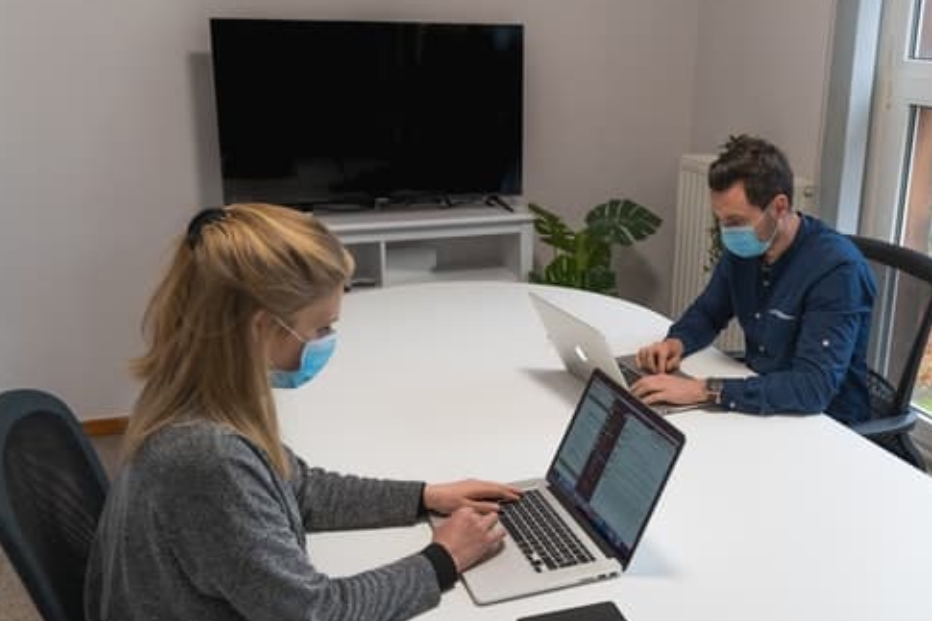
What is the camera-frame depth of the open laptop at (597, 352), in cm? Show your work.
Edges: (529, 294), (700, 408)
True size parallel to the image plane ≈ 41.9 cm
Size in pixels = √((700 − 529)² + (408 − 294)²) = 206 px
Focal length ≈ 970 px
Distance from the camera = focal length × true size ÷ size in pixels = 970 × 41.9 ÷ 206 = 197.3 cm
